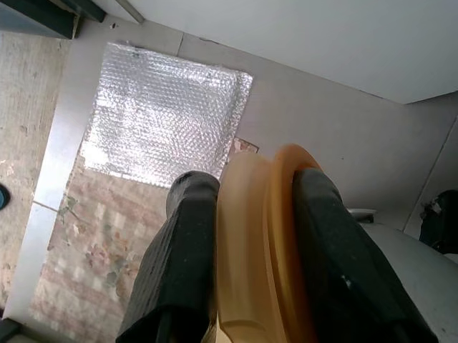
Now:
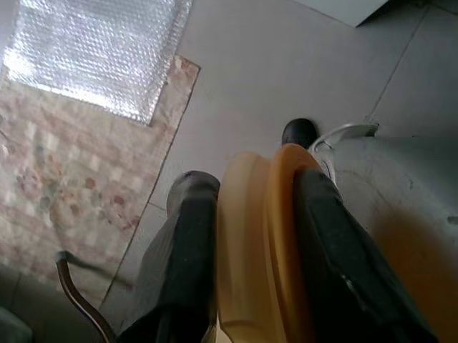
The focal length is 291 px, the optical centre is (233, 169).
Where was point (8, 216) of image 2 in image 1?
[76, 291]
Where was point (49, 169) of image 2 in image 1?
[115, 246]
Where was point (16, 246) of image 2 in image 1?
[83, 320]
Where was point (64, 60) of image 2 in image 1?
[133, 148]
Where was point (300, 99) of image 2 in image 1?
[355, 171]
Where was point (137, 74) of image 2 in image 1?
[200, 157]
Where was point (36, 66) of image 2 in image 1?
[108, 155]
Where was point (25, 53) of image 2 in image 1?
[99, 145]
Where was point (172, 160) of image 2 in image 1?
hidden
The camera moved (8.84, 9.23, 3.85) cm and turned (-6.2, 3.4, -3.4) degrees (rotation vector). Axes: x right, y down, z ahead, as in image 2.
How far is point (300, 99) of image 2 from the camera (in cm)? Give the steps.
Match in image 1: (355, 171)
Lens distortion: small
Corrected for the turn = (355, 171) rotated by (6.2, -3.4, 3.4) degrees = (336, 146)
Shift in y = 146 - 99 = 47 px
Pixels from centre = 146 - 169 = -23 px
Depth = (focal length * move down - pixels from centre * move ahead) / shift = (291 * 9.23 - (-23) * 3.85) / 47 = (2685.93 - (-88.55)) / 47 = 2774.48 / 47 = 59.0 cm
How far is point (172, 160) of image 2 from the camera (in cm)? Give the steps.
Match in image 1: hidden, so can't triangulate
Estimated depth ≈ 63.5 cm
